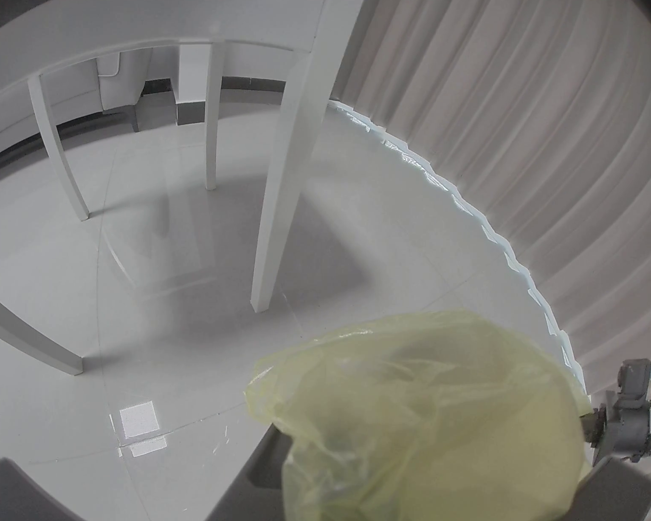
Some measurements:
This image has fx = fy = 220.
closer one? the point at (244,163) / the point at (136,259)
the point at (136,259)
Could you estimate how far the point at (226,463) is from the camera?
~20.0 centimeters
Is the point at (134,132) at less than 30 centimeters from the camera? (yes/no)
no
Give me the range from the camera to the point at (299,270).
~45.3 centimeters
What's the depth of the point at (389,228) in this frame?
~67.2 centimeters
